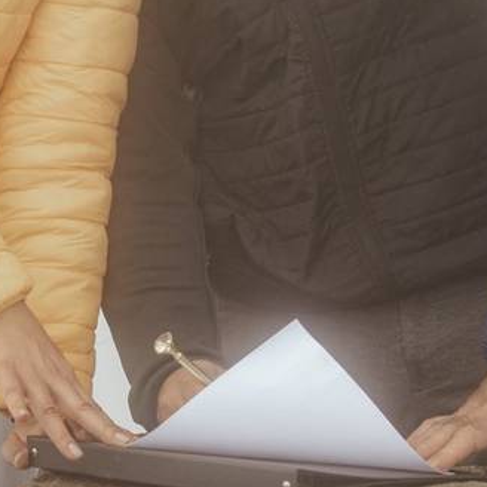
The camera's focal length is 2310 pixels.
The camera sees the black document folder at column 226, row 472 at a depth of 5 ft.
